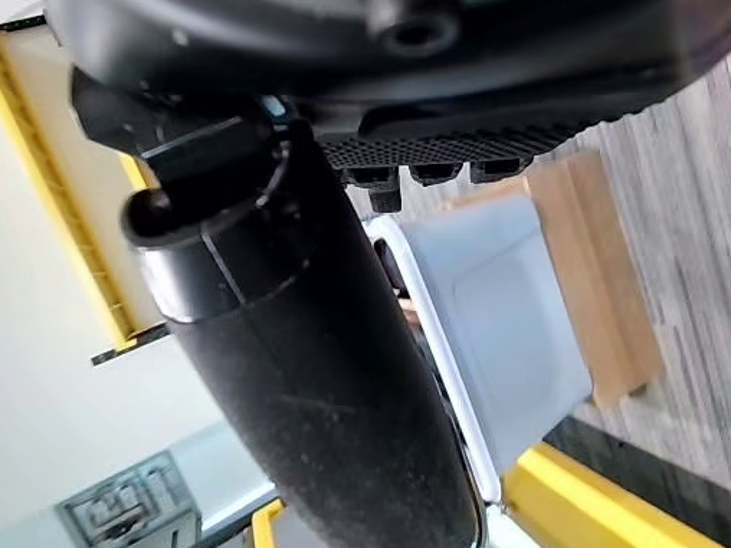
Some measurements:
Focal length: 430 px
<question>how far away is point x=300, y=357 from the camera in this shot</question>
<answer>0.061 m</answer>
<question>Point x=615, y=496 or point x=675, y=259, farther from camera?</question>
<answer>point x=615, y=496</answer>
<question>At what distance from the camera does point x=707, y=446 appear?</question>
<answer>0.832 m</answer>
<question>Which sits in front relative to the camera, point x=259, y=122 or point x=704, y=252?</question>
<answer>point x=259, y=122</answer>
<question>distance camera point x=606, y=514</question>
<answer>0.899 m</answer>
